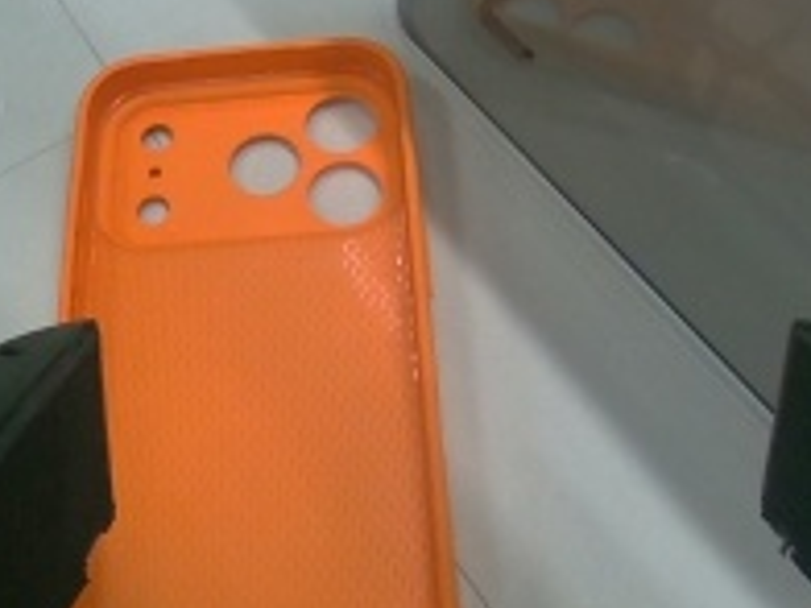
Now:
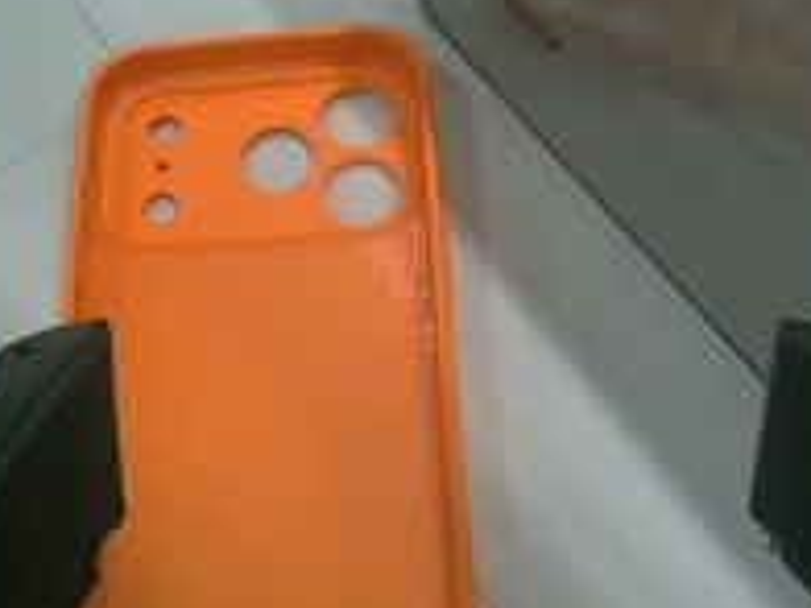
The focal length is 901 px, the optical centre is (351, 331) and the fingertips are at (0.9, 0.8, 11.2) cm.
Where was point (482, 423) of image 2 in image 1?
[460, 409]
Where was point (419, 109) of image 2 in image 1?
[400, 116]
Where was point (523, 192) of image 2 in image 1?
[499, 192]
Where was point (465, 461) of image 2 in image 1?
[444, 445]
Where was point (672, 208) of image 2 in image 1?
[641, 207]
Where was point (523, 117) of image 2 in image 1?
[498, 123]
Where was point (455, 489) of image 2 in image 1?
[436, 473]
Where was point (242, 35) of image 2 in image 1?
[230, 47]
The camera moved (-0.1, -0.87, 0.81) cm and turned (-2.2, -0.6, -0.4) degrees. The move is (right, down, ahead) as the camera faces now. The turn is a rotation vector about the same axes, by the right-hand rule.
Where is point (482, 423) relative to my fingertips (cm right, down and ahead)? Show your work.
Same point in image 1: (460, 409)
Lens distortion: small
Corrected for the turn = (460, 409) rotated by (2.2, 0.6, 0.4) degrees = (469, 375)
Shift in y = 375 − 423 = -48 px
Pixels from centre = 375 − 331 = 44 px
Depth = (focal length × move down − pixels from centre × move ahead) ÷ shift = (901 × (-0.87) − 44 × 0.81) ÷ (-48) = (-783.87 − 35.64) ÷ (-48) = -819.51 ÷ (-48) = 17.1 cm
Right of the camera = (x − centre x) × depth ÷ focal length = (482 − 351) × 17.1 ÷ 901 = 2.5 cm
Down from the camera = (y − centre y) × depth ÷ focal length = (423 − 331) × 17.1 ÷ 901 = 1.7 cm
From the fingertips = (right, down, depth) − fingertips = (2.5, 1.7, 17.1) − (0.9, 0.8, 11.2) = (1.6, 0.9, 5.9) cm
Between the fingers? no
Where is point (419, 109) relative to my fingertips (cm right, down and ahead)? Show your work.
Same point in image 1: (400, 116)
Lens distortion: small
Corrected for the turn = (400, 116) rotated by (2.2, 0.6, 0.4) degrees = (412, 79)
Shift in y = 79 − 109 = -30 px
Pixels from centre = 79 − 331 = -252 px
Depth = (focal length × move down − pixels from centre × move ahead) ÷ shift = (901 × (-0.87) − (-252) × 0.81) ÷ (-30) = (-783.87 − (-204.12)) ÷ (-30) = -579.75 ÷ (-30) = 19.3 cm
Right of the camera = (x − centre x) × depth ÷ focal length = (419 − 351) × 19.3 ÷ 901 = 1.5 cm
Down from the camera = (y − centre y) × depth ÷ focal length = (109 − 331) × 19.3 ÷ 901 = -4.8 cm
From the fingertips = (right, down, depth) − fingertips = (1.5, -4.8, 19.3) − (0.9, 0.8, 11.2) = (0.6, -5.6, 8.1) cm
Between the fingers? no
